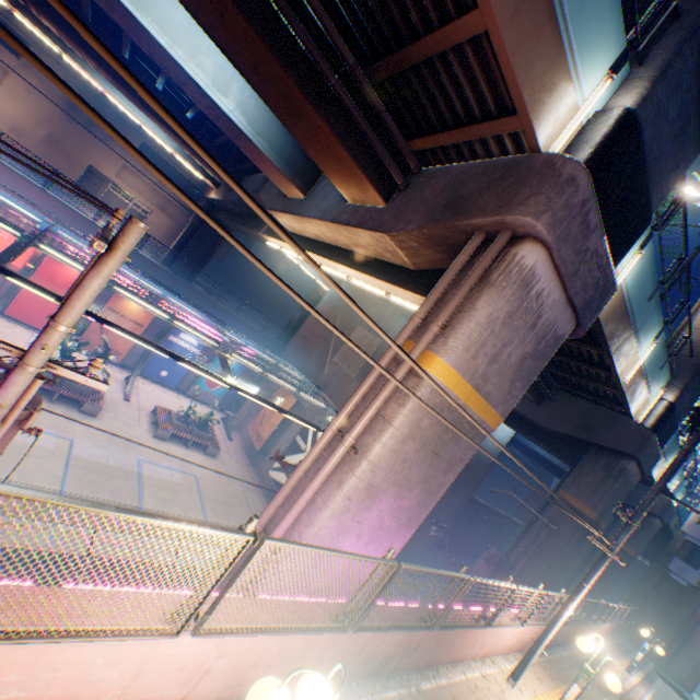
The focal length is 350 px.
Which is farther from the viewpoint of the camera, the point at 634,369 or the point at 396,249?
the point at 634,369

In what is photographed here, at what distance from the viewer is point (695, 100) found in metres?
7.18

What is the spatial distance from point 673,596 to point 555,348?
30592 millimetres

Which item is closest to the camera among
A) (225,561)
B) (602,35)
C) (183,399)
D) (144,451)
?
(225,561)

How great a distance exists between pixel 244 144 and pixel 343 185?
17.8 feet

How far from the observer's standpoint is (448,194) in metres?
7.69

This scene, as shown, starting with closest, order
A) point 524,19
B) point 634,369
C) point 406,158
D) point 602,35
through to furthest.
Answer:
point 524,19, point 602,35, point 406,158, point 634,369

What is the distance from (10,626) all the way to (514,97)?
349 inches

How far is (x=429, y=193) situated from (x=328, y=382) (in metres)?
16.7

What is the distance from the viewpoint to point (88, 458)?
1462cm

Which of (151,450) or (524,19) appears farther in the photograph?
(151,450)

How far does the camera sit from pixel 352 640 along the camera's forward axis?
5.14 meters

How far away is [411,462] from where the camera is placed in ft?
23.1

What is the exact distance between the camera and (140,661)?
3.23 meters

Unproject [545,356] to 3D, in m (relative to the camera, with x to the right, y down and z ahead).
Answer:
(4.45, 0.14, 7.97)

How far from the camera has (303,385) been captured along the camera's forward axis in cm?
2242

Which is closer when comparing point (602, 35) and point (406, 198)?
point (602, 35)

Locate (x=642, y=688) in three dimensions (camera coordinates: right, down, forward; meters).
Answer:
(14.26, 16.50, 17.06)

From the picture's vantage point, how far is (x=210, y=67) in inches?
418

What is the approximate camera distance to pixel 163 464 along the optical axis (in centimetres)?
1761

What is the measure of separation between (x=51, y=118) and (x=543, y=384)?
4550 cm

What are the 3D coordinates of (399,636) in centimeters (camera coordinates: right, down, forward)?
(84, 483, 591)

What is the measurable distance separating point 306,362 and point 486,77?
2154cm
